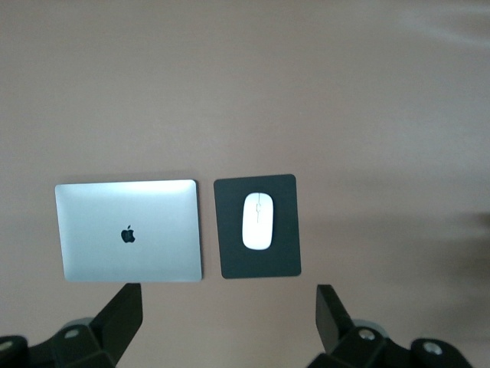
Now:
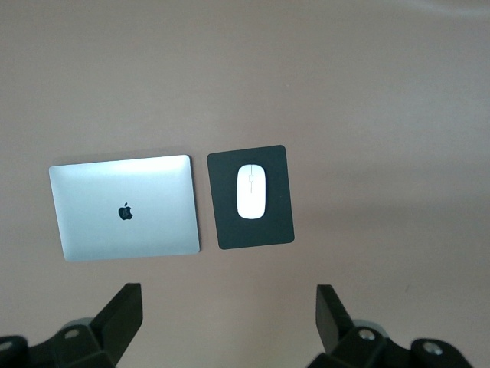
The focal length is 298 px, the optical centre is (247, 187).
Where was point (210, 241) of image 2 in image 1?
[213, 269]
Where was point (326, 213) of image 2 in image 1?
[336, 247]
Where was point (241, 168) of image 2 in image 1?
[248, 196]
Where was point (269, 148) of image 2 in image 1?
[278, 177]
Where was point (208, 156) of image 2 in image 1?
[215, 181]
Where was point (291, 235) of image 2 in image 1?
[298, 268]
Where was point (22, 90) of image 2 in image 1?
[34, 107]
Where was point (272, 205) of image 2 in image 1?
[279, 236]
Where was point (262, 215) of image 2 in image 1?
[268, 246]
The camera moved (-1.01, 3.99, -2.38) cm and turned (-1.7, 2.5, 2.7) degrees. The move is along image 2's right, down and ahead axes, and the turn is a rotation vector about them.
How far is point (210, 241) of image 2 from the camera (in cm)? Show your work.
In image 1: (213, 269)
Lens distortion: small
Without the rotation = (213, 269) rotated by (1.7, -2.5, -2.7) degrees = (204, 262)
Shift in y = 262 - 241 = 21 px
Pixels from centre = 262 - 187 = 75 px
Depth = (focal length × move down - pixels from centre × move ahead) / shift = (298 × 3.99 - 75 × (-2.38)) / 21 = (1189.02 - (-178.5)) / 21 = 1367.52 / 21 = 65.1 cm
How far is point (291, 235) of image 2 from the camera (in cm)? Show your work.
In image 1: (298, 268)
Lens distortion: small
Without the rotation = (298, 268) rotated by (1.7, -2.5, -2.7) degrees = (288, 256)
Shift in y = 256 - 235 = 21 px
Pixels from centre = 256 - 187 = 69 px
Depth = (focal length × move down - pixels from centre × move ahead) / shift = (298 × 3.99 - 69 × (-2.38)) / 21 = (1189.02 - (-164.22)) / 21 = 1353.24 / 21 = 64.4 cm
